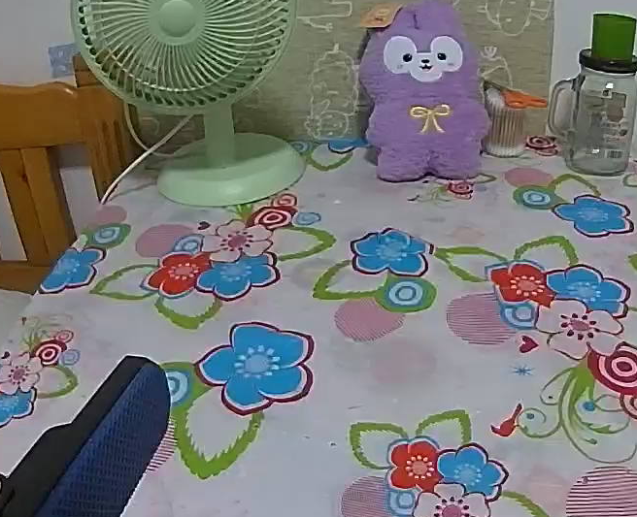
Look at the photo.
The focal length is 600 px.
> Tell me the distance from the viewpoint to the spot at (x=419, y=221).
~0.577 meters
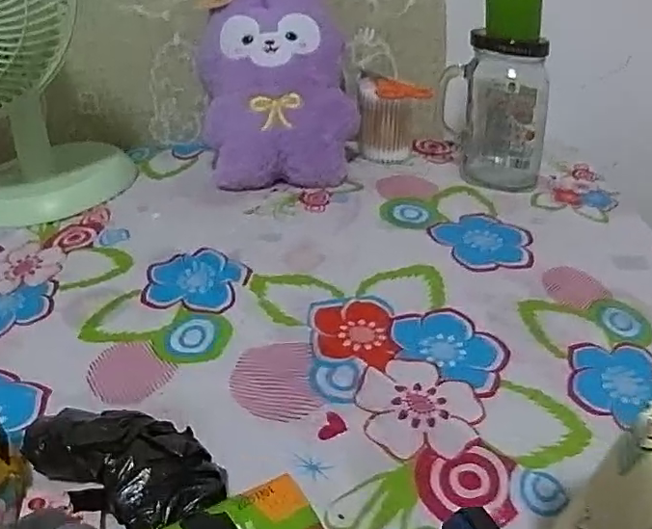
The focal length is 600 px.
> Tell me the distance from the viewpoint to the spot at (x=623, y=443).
~0.165 meters
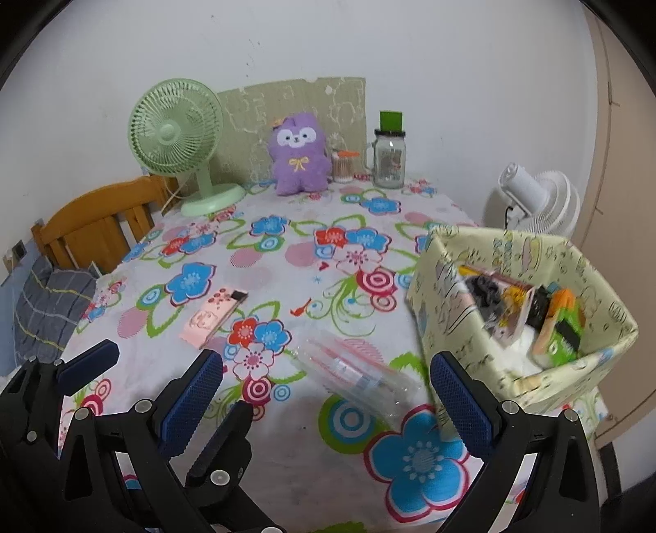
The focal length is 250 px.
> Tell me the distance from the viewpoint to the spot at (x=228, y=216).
~0.491 meters
